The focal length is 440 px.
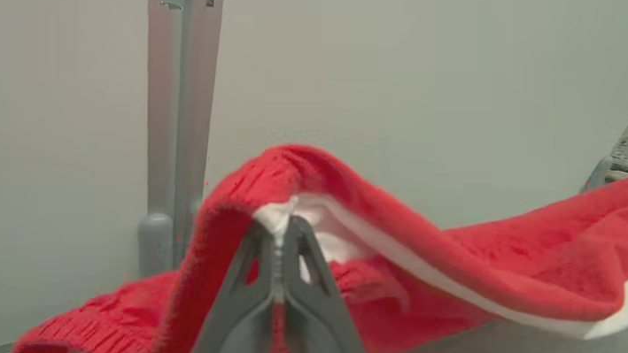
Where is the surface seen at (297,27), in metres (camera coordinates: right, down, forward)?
(-0.018, -0.155, 0.463)

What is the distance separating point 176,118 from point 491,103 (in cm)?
46.8

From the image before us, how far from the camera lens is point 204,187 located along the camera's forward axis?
0.492 metres

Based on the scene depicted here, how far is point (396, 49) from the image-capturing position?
0.543 metres

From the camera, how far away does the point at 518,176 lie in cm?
80.7

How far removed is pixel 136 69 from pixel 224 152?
13.7 cm

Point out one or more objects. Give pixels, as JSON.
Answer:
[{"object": "red garment", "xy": [495, 264]}]

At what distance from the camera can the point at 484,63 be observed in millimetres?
628

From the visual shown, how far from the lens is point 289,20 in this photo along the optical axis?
17.89 inches

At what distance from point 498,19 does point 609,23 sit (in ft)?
0.825

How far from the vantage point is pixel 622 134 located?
0.915 meters

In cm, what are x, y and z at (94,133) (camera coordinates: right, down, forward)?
(-20.9, -4.2, 39.5)

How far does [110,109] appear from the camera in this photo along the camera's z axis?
1.288 feet

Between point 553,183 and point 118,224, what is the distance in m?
0.792

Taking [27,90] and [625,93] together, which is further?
[625,93]

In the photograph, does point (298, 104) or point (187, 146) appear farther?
point (298, 104)

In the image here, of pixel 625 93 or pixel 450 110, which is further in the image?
pixel 625 93

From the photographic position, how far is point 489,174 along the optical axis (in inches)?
29.94
